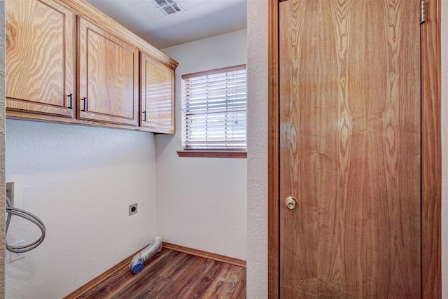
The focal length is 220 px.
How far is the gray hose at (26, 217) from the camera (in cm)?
129.6
